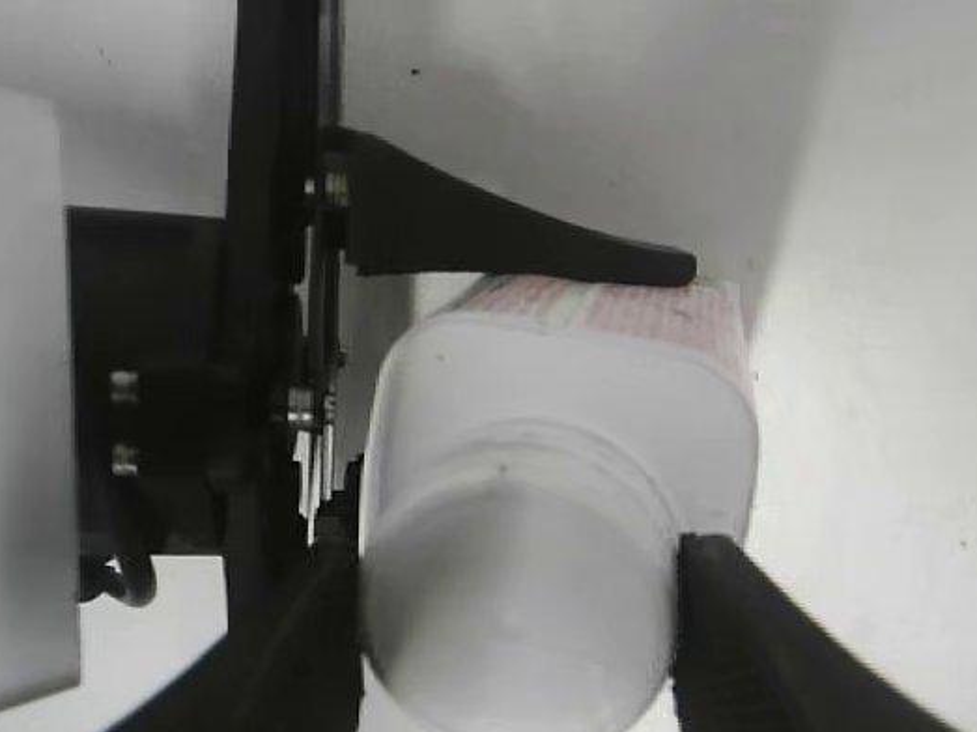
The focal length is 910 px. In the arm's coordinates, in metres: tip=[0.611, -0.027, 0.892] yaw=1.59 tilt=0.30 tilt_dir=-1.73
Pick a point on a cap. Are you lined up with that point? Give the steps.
Cap: at (518, 626)
Where the gripper would land: (522, 605)
Error right in the picture ≈ 0.003 m
Error up in the picture ≈ 0.006 m (as if seen from straight overhead; perspective puts the point's pixel below the landing spot)
Picture right, in the arm's axes = (cos(yaw), sin(yaw)) = (cos(1.59), sin(1.59)) = (-0.019, 1.000)
Picture up, in the arm's axes = (-sin(yaw), cos(yaw)) = (-1.000, -0.019)
Move = error right * picture right + error up * picture up = 0.003 * (-0.019, 1.000) + 0.006 * (-1.000, -0.019) = (-0.006, 0.003) m
Goal = tip + move = (0.611, -0.027) + (-0.006, 0.003) = (0.605, -0.024) m
Distance to move = sqrt((-0.006)^2 + 0.003^2) = 0.007 m
Lined up (within 0.02 m)? 0.007 < 0.02, so yes
